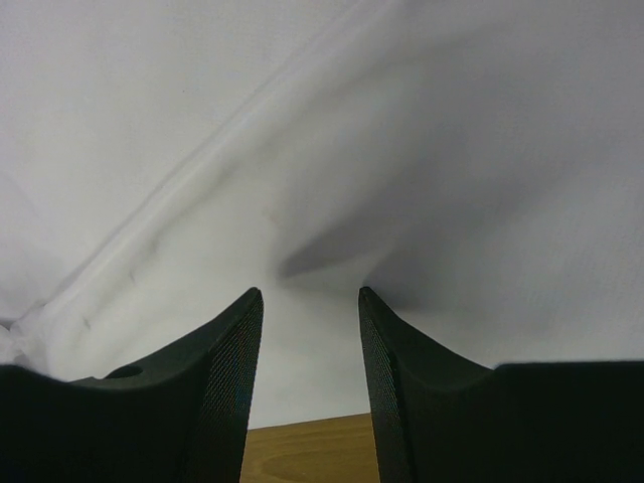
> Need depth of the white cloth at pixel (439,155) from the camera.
Approx. 11.5 centimeters
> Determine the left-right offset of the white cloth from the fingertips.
Right by 3.9 centimeters
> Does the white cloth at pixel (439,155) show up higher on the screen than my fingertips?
Yes
